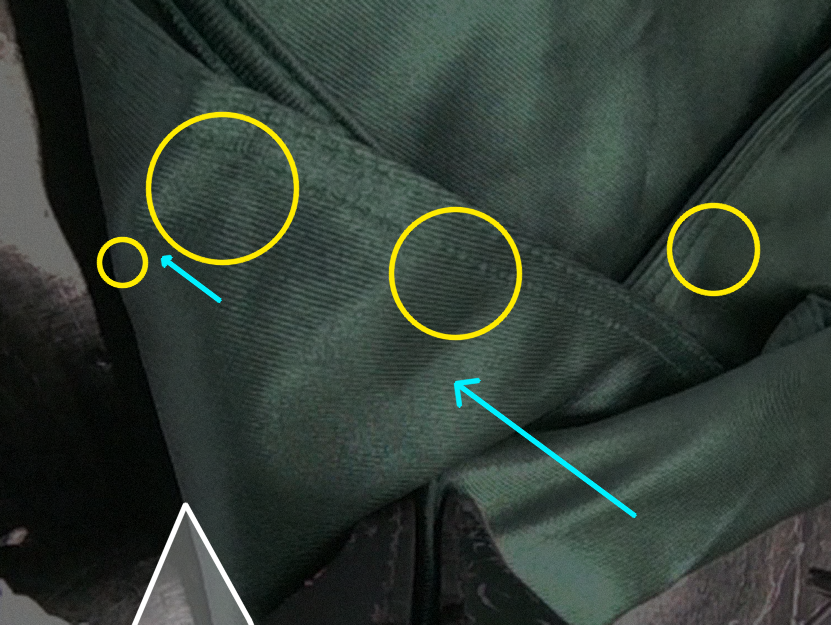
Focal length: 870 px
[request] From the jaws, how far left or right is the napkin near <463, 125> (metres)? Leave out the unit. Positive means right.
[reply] 0.005
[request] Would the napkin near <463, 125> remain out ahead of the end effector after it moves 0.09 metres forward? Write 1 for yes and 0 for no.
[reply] 0
